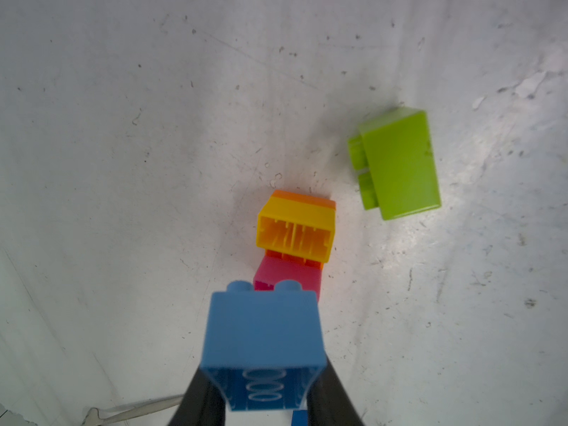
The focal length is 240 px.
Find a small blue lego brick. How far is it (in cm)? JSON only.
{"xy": [277, 343], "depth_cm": 5.9}
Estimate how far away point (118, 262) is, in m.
0.176
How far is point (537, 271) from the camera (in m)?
0.109
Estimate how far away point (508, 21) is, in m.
0.080
